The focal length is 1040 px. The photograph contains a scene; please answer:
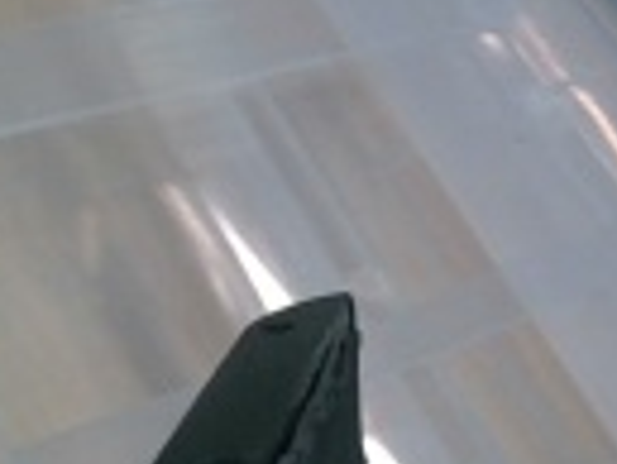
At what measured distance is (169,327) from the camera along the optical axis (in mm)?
345

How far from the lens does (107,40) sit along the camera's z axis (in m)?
0.411

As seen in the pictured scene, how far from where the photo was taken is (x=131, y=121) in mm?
391

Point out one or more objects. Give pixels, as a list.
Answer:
- lid [585, 275]

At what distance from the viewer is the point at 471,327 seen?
35.6 cm

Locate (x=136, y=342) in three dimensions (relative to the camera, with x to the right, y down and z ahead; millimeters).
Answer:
(-51, 35, 341)

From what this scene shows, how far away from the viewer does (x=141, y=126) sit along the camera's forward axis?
0.390 m

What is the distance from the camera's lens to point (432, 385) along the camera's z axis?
34.2cm

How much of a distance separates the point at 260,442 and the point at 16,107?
33.1 cm

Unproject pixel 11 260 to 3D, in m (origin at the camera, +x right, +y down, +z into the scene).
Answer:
(-0.090, 0.010, 0.353)

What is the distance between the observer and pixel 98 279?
0.352 m

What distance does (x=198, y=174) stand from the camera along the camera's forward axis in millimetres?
381

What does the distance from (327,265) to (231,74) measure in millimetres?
91
